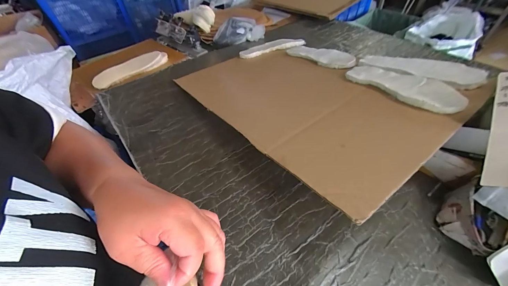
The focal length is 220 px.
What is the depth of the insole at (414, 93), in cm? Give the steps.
Opposite edges: (348, 70), (466, 106)
Real span ≈ 30.6 cm
Span in the image = √((466 - 348)² + (106 - 70)²) = 123 px
Distance from the camera = focal length × real span / span in the image = 220 × 30.6 / 123 = 54.7 cm
